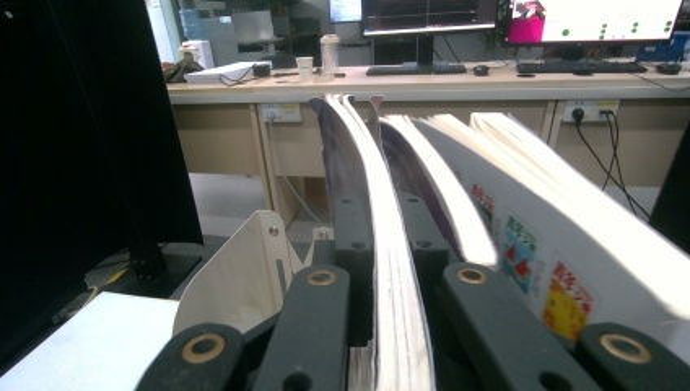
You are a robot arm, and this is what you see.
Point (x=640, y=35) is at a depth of 56.0 in.
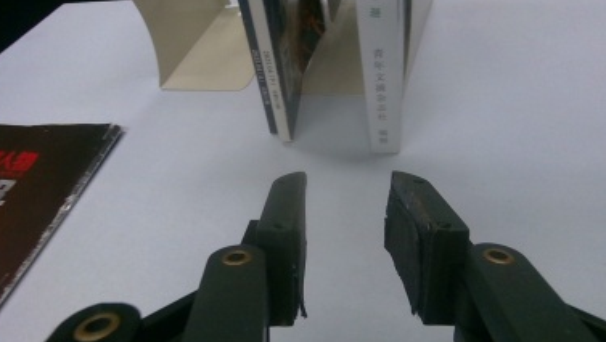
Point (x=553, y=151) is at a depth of 7.2 in.
